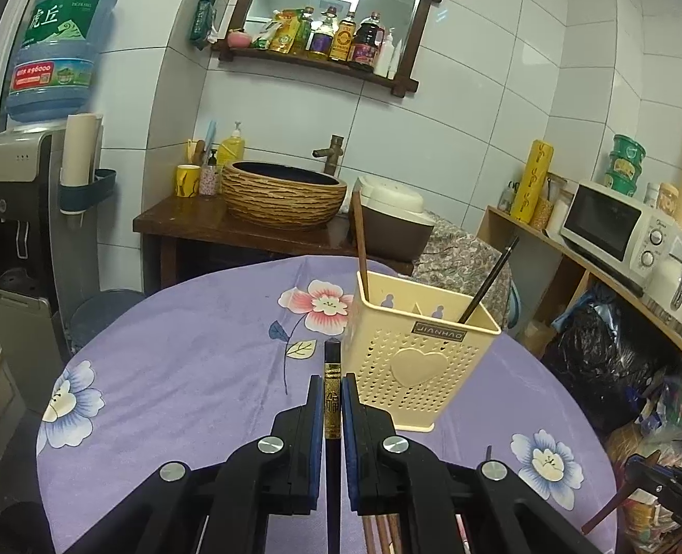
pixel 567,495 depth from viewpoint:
25.8 cm
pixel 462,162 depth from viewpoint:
124.0 cm
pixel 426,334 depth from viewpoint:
27.1 cm
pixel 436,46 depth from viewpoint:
100.0 cm
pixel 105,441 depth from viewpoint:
20.7 cm
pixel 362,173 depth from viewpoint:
121.9 cm
